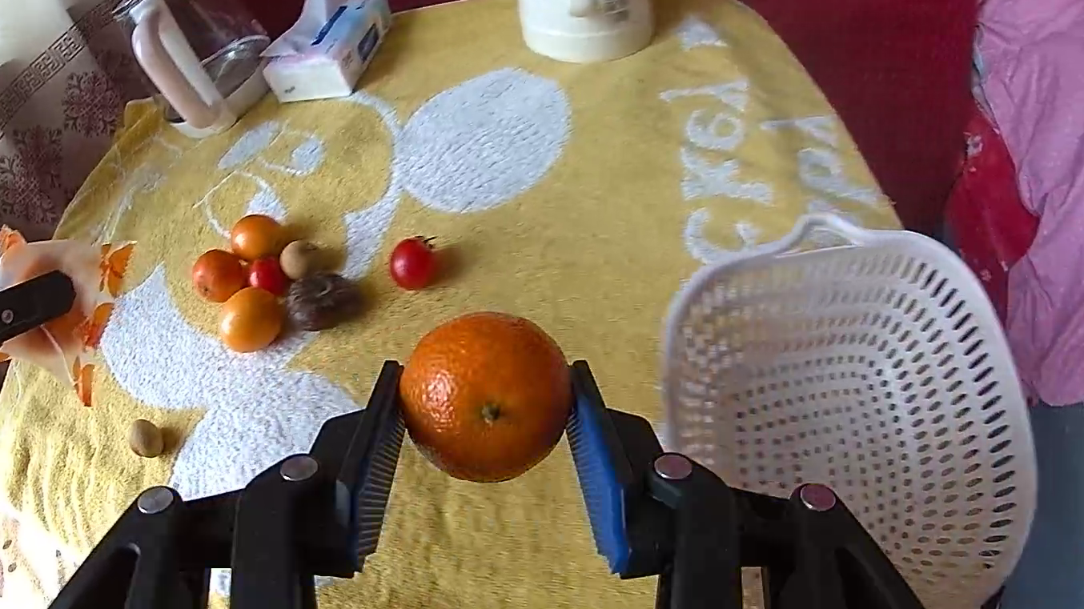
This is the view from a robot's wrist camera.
The width across the bare orange works out to 3.8 cm.
Of the two, the bare orange and the white basket, the farther is the white basket.
From the white basket located at (848,391) to the bare orange located at (484,396) it is 20.8 cm.
